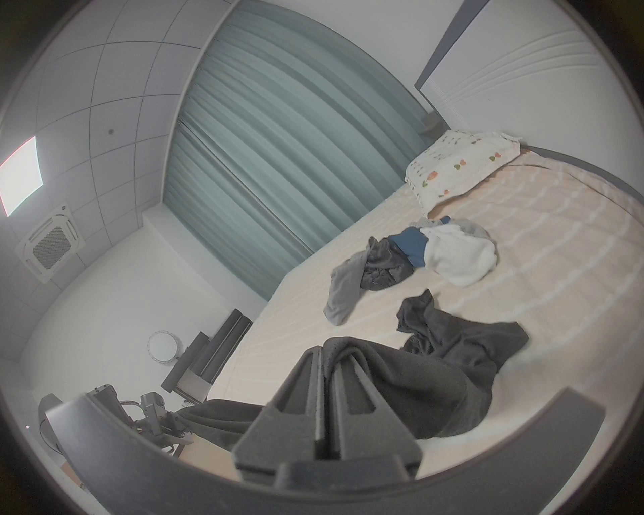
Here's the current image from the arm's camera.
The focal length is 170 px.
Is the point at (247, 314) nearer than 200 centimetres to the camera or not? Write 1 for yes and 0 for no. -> 0
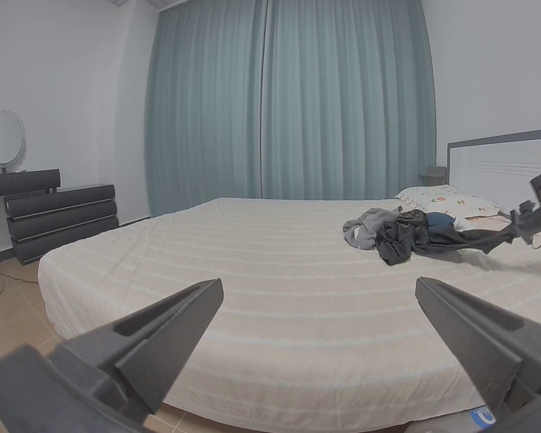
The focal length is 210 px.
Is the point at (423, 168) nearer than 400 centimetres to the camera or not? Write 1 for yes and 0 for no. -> 1
